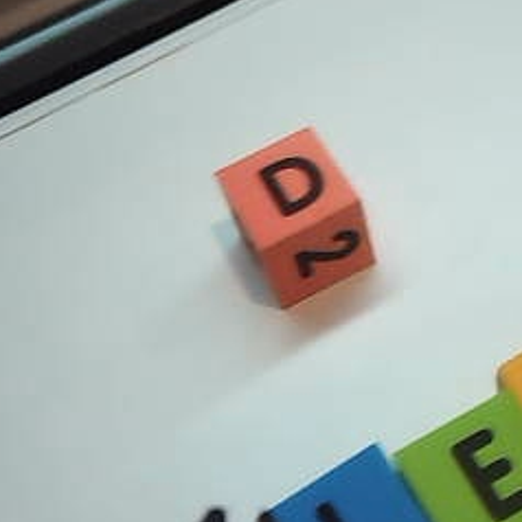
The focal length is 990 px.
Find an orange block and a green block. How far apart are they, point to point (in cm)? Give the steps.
Orange block: at (294, 202), depth ~ 43.3 cm
Green block: at (514, 516), depth ~ 33.4 cm
Offset across the image ~ 12.6 cm
Depth offset = 43.3 - 33.4 = 9.9 cm
Distance = sqrt(offset across the image**2 + depth offset**2) = sqrt(12.6**2 + 9.9**2) = 16.0 cm
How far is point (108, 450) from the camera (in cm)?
42.8
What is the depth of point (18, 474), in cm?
42.8
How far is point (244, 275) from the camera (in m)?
0.47
